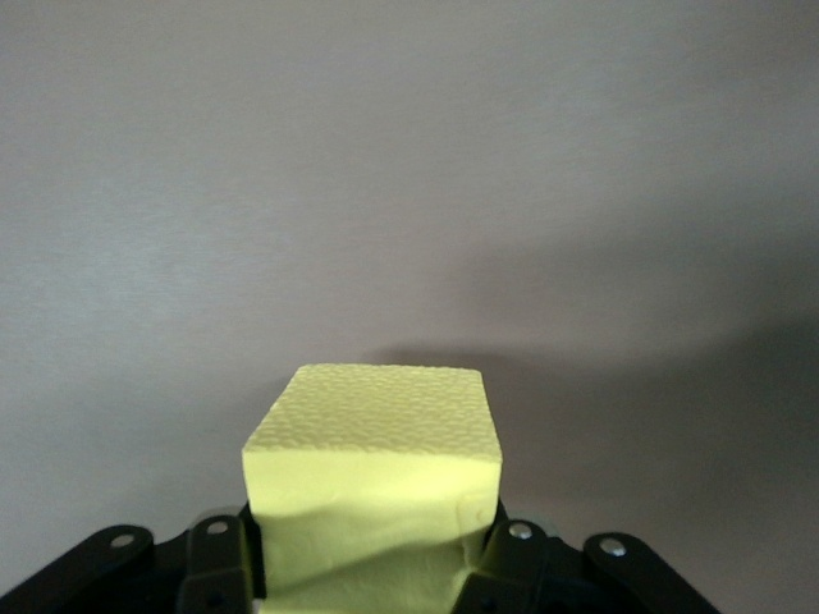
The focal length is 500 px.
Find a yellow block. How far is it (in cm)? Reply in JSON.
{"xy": [374, 461], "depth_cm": 11.2}
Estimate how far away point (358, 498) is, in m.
0.113
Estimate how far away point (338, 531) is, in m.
0.116
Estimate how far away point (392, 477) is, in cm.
11.2
